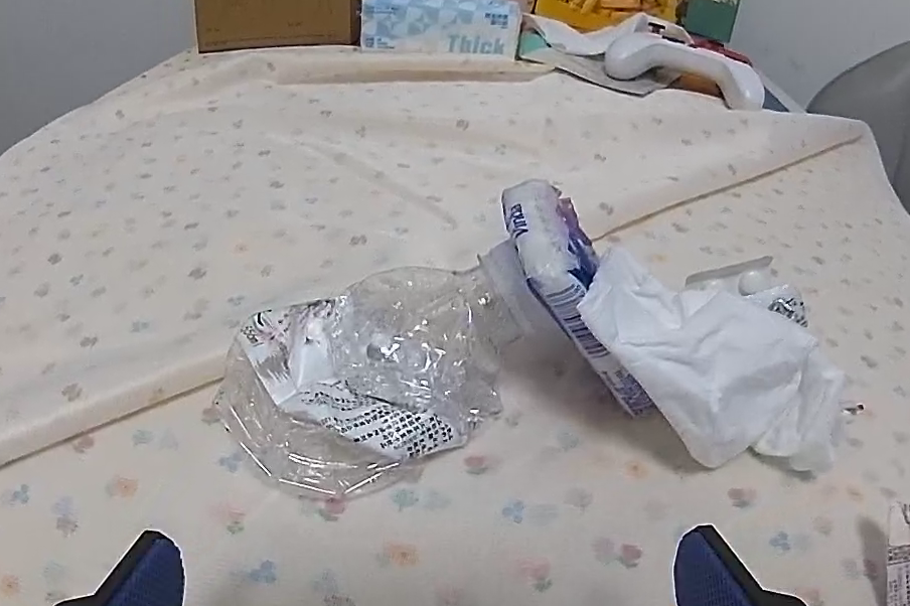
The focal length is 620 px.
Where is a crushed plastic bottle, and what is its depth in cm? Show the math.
Location: (361, 383)
Edge pixels: (226, 429), (496, 342)
Size in the image = √((496 - 226)² + (429 - 342)²) = 284 px
Real size ≈ 9.3 cm
Distance from the camera = focal length × real size / size in the image = 620 × 9.3 / 284 = 20.3 cm
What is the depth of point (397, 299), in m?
0.211
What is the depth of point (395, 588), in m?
0.158
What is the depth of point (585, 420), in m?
0.205
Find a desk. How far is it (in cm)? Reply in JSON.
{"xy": [24, 282], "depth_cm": 25.1}
